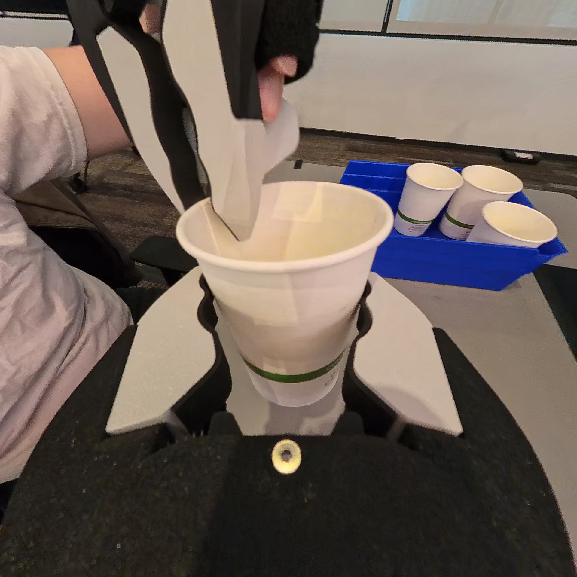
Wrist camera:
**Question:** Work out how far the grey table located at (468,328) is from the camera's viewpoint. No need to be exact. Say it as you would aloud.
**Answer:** Thirty-six centimetres

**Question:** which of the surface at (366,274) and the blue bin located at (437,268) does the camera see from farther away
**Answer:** The blue bin located at (437,268)

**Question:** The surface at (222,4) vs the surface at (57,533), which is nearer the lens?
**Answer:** The surface at (57,533)

